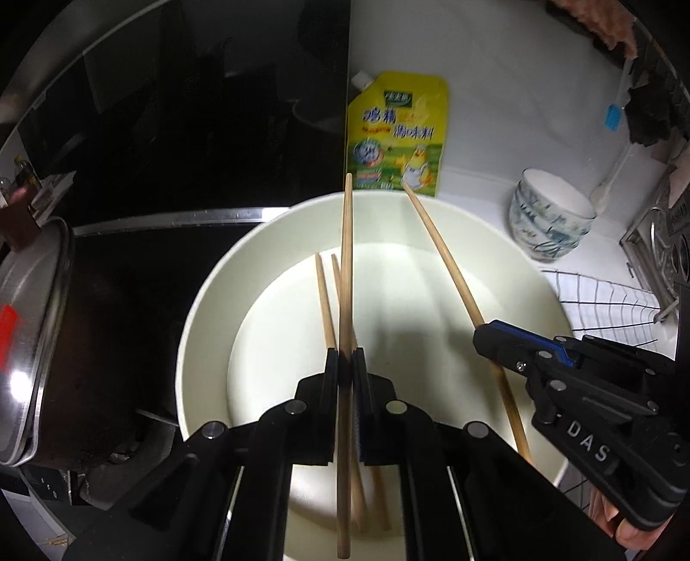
How far is pixel (312, 241) from where the picture was taken?
around 0.237 metres

Give the pixel coordinates of a yellow seasoning pouch. If something is missing from the image, reply "skip".
(397, 133)

Check if pixel (363, 228) is closer to camera than pixel (384, 165).
yes

Give a pixel on the wide white bowl, and its distance along the optical axis in m. If something is missing from the image, reply "skip".
(202, 302), 0.159 metres

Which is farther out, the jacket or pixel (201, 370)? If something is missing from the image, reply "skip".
skip

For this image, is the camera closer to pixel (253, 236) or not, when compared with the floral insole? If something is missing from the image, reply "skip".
skip

